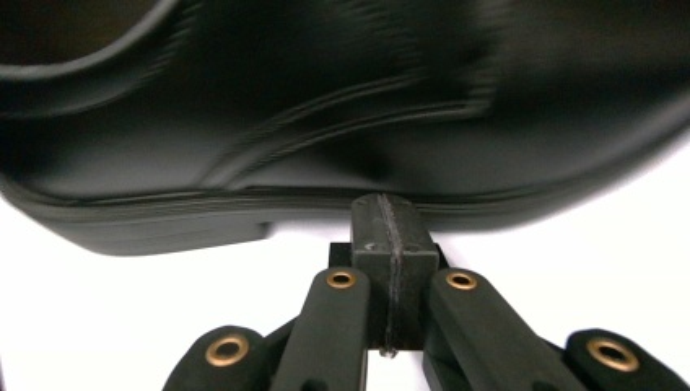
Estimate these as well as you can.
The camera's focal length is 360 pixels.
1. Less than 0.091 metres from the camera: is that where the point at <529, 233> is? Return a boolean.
False
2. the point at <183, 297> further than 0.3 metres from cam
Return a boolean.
False
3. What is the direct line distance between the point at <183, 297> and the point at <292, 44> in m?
As the crow flies, the point at <183, 297> to the point at <292, 44> is 0.106 metres.
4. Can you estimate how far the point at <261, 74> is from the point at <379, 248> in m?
As the crow flies, the point at <379, 248> to the point at <261, 74> is 0.055 metres.
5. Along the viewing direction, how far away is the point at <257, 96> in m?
From where the picture was taken, the point at <257, 96> is about 0.098 metres away.
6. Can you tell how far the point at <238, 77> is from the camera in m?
The distance between the lens and the point at <238, 77> is 0.093 metres.
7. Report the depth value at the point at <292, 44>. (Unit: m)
The camera sees the point at <292, 44> at a depth of 0.088 metres.
